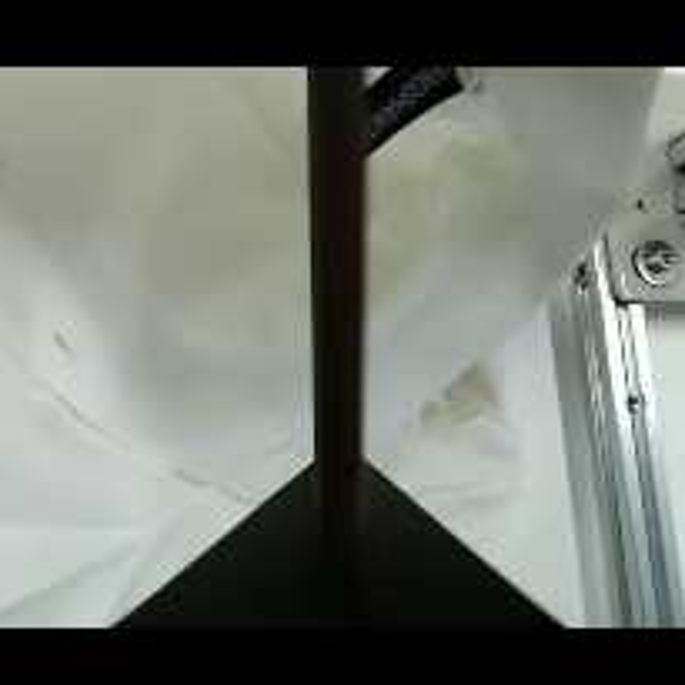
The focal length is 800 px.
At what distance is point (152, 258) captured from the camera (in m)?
0.263

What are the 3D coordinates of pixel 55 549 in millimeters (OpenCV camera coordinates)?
(-84, 60, 230)

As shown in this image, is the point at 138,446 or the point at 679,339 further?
the point at 679,339

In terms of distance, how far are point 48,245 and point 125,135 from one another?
0.046 meters

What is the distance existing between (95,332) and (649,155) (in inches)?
9.50

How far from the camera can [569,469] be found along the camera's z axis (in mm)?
318

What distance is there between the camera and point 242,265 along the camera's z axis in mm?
272

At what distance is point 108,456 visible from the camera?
24.1 cm

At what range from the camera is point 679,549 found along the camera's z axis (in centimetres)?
31.7

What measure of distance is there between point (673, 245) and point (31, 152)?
0.251 metres

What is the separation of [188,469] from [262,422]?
28 millimetres

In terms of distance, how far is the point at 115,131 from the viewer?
0.267 metres

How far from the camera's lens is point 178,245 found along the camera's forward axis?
26.7 cm

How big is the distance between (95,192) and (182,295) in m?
0.044

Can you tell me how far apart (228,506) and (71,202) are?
111 millimetres

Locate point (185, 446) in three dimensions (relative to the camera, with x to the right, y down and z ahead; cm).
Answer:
(-5.0, 3.3, 25.3)

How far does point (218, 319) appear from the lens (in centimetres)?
26.8

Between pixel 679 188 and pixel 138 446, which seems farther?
pixel 679 188

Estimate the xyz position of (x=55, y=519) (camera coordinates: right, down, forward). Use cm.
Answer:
(-8.4, 5.2, 23.2)

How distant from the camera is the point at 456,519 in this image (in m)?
0.268
